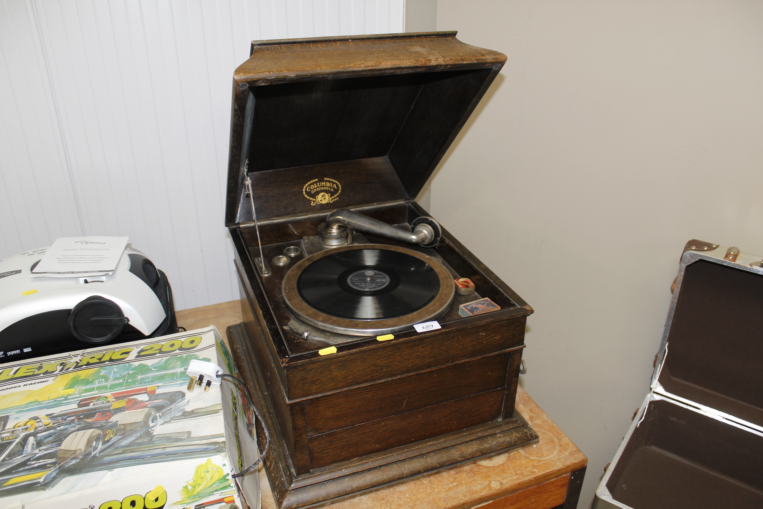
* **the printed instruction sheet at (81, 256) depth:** 116.0 centimetres
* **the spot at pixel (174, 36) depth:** 129.4 centimetres
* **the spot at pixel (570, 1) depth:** 123.0 centimetres
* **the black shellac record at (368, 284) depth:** 111.8 centimetres
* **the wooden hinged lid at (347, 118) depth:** 125.6 centimetres
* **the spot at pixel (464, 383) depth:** 103.0 centimetres
